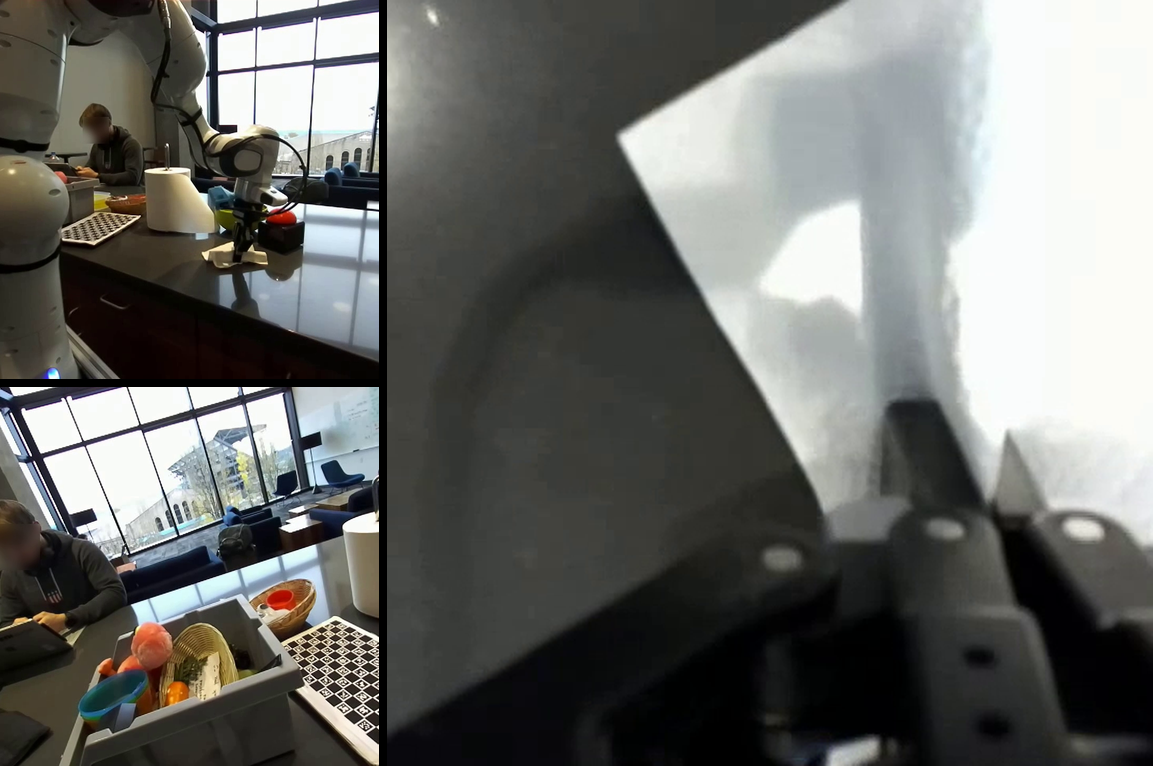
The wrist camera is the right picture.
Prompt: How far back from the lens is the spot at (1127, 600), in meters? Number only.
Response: 0.115

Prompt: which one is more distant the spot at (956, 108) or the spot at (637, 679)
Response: spot at (956, 108)

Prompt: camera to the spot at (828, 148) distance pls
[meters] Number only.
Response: 0.159

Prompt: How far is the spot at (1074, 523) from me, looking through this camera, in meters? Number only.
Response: 0.131

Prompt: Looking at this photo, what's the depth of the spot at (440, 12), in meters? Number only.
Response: 0.159

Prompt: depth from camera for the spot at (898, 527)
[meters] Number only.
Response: 0.131

